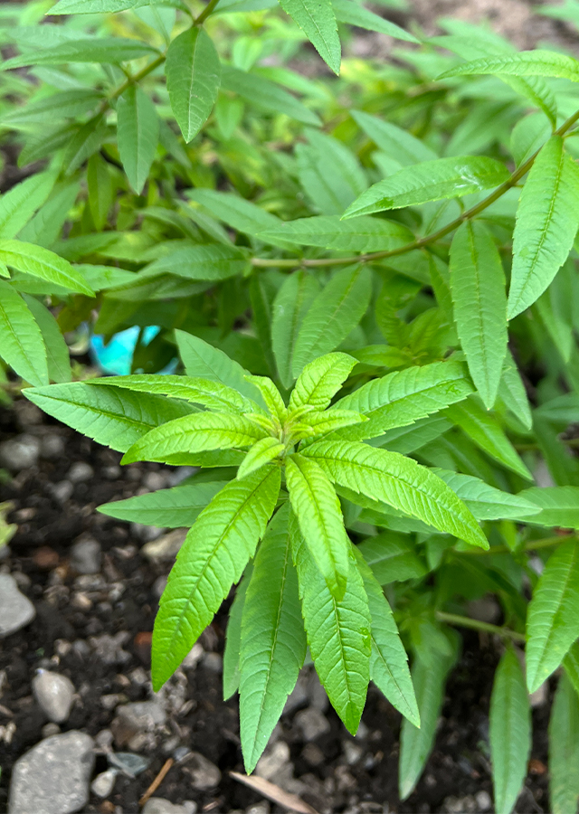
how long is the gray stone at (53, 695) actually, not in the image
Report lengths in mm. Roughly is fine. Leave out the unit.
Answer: 18
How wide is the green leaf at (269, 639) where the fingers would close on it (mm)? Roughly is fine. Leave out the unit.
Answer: 17
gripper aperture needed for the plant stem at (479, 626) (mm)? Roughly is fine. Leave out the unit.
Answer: 3
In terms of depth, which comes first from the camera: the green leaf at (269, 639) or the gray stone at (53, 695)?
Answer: green leaf
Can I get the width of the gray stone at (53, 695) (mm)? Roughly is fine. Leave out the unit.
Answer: 13
